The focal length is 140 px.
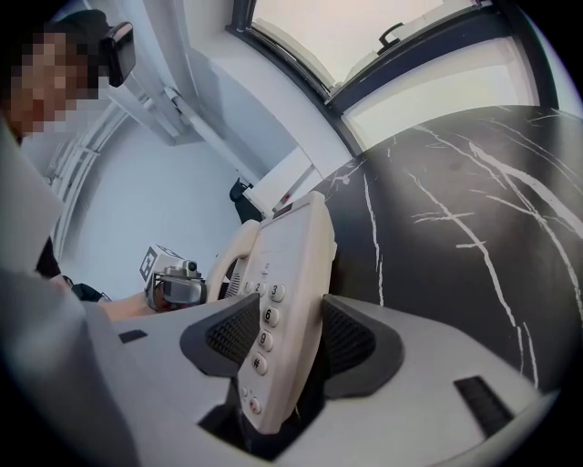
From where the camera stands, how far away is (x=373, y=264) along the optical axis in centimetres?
11.1

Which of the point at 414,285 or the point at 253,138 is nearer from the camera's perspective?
the point at 414,285

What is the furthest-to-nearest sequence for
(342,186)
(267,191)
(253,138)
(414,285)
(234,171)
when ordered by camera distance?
(234,171)
(253,138)
(267,191)
(342,186)
(414,285)

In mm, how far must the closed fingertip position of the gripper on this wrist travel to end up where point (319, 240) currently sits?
53

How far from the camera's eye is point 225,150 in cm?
106.0

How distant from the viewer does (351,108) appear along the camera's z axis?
1.825ft

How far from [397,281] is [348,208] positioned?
13.7cm

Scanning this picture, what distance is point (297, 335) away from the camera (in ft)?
0.27

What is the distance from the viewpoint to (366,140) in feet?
2.24

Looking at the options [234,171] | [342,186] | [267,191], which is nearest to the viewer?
[342,186]

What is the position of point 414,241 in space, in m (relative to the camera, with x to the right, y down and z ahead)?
(0.102, 0.009, 0.094)

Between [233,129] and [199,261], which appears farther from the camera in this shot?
[199,261]

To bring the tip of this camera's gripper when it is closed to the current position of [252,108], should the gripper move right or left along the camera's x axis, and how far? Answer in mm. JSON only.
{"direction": "left", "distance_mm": 219}

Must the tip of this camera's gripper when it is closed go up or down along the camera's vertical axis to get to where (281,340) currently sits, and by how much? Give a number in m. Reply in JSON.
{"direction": "down", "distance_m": 0.023}

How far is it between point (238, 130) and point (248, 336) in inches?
56.70

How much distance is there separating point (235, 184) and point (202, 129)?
629 millimetres

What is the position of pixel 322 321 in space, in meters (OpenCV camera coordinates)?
(0.022, 0.069, 0.093)

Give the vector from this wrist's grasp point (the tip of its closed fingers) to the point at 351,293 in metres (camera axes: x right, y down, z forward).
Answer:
(0.057, 0.001, 0.001)

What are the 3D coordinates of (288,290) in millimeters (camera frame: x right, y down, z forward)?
(-3, 44, 96)

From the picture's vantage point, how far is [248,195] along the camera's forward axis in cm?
43.3

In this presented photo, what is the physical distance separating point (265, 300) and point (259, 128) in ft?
3.27

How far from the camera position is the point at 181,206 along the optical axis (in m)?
1.35

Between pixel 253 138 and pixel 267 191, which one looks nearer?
pixel 267 191

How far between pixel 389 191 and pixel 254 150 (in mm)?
1341

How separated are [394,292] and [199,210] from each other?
1811mm

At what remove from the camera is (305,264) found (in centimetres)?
9.8

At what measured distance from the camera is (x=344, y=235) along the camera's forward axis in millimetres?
166
